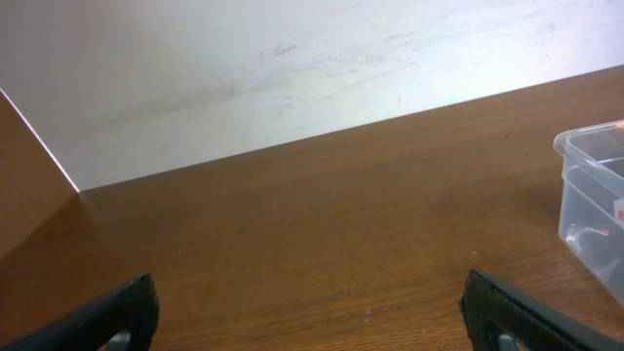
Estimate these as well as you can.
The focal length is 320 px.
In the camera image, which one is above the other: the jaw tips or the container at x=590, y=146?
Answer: the container at x=590, y=146
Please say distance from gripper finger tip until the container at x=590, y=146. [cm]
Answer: 28.4 cm
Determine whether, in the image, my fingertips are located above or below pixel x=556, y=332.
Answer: above
